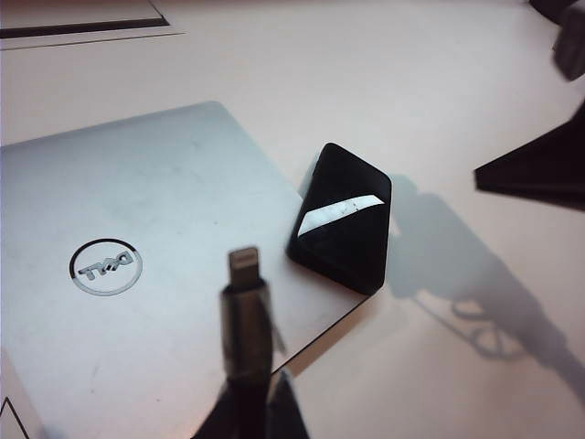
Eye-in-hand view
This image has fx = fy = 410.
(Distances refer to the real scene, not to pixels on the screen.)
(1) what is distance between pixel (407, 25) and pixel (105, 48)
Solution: 51.7 centimetres.
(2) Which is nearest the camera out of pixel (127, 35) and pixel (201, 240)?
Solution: Pixel (201, 240).
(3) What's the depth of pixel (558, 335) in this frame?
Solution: 39.9 centimetres.
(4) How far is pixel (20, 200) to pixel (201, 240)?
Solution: 11.4 centimetres.
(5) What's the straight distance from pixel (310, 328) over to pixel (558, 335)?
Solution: 26.9 centimetres.
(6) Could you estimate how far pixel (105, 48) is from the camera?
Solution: 40.5 centimetres.
